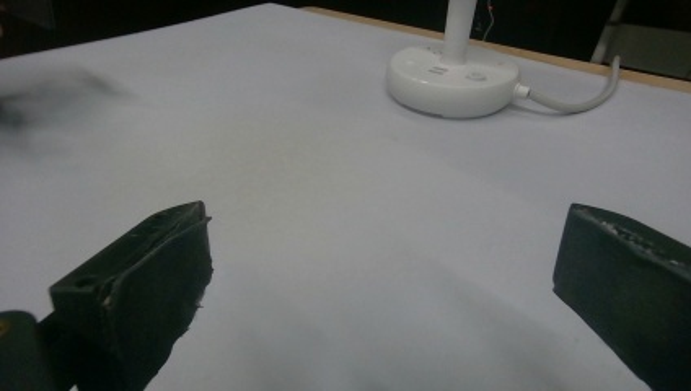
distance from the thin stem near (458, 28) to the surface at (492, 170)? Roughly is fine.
Straight line: 13cm.
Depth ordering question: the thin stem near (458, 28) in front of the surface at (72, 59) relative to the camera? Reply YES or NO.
YES
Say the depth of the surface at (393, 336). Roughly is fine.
Roughly 15cm.
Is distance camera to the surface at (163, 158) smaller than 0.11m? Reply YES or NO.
NO
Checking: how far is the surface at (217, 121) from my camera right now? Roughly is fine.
That's 30cm.
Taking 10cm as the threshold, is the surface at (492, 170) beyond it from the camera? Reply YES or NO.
YES
